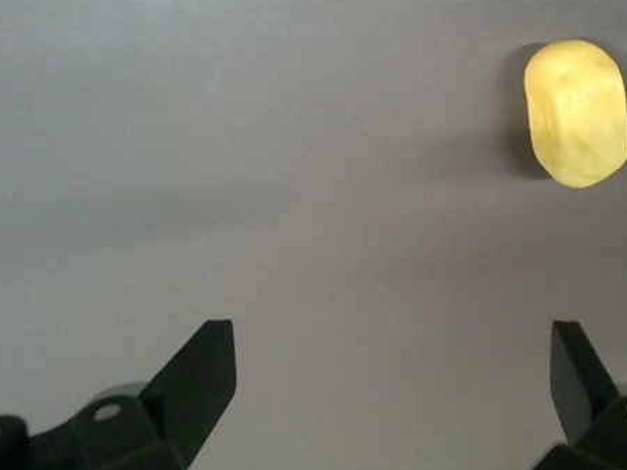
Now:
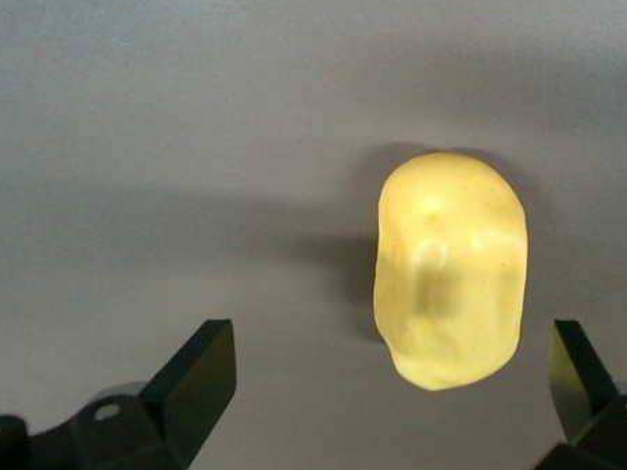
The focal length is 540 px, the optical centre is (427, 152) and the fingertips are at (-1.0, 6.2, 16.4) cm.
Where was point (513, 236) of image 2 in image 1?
[614, 78]
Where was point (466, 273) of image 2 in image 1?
[590, 106]
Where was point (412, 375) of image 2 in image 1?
[568, 178]
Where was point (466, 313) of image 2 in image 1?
[595, 130]
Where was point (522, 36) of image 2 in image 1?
out of view
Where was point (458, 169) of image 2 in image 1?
[572, 46]
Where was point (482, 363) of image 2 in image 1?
[612, 160]
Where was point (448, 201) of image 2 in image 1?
[571, 65]
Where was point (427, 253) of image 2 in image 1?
[565, 98]
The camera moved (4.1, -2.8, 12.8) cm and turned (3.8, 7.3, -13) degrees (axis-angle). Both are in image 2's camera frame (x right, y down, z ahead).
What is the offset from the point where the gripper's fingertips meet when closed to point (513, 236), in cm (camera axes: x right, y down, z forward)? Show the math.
Match in image 1: (614, 78)
Lens distortion: small
Without the rotation = (614, 78) rotated by (-3.8, -7.3, 13) degrees = (547, 150)
Parallax in y = 150 − 236 = -86 px
Pixels from centre = 150 − 152 = -2 px
Depth = (focal length × move down − pixels from centre × move ahead) / parallax = (540 × (-2.8) − (-2) × 12.8) / (-86) = (-1512 − (-25.6)) / (-86) = -1486.4 / (-86) = 17.3 cm
Right of the camera = (x − centre x) × depth / focal length = (513 − 427) × 17.3 / 540 = 2.8 cm
Down from the camera = (y − centre y) × depth / focal length = (236 − 152) × 17.3 / 540 = 2.7 cm
Offset = (right, down, depth) − fingertips = (2.8, 2.7, 17.3) − (-1.0, 6.2, 16.4) = (3.8, -3.5, 0.9) cm
Is that point where the fingertips would close? no
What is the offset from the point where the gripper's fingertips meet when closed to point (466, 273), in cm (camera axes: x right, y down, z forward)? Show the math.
Match in image 1: (590, 106)
Lens distortion: small
Without the rotation = (590, 106) rotated by (-3.8, -7.3, 13) degrees = (520, 171)
Parallax in y = 171 − 273 = -102 px
Pixels from centre = 171 − 152 = 19 px
Depth = (focal length × move down − pixels from centre × move ahead) / parallax = (540 × (-2.8) − 19 × 12.8) / (-102) = (-1512 − 243.2) / (-102) = -1755.2 / (-102) = 17.2 cm
Right of the camera = (x − centre x) × depth / focal length = (466 − 427) × 17.2 / 540 = 1.2 cm
Down from the camera = (y − centre y) × depth / focal length = (273 − 152) × 17.2 / 540 = 3.9 cm
Offset = (right, down, depth) − fingertips = (1.2, 3.9, 17.2) − (-1.0, 6.2, 16.4) = (2.2, -2.3, 0.8) cm
Is that point where the fingertips would close? no
